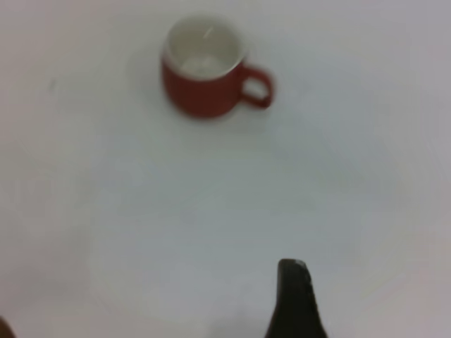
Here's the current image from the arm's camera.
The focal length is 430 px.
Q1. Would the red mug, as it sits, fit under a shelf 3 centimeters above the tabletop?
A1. nope

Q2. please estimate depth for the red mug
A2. about 49.9 centimeters

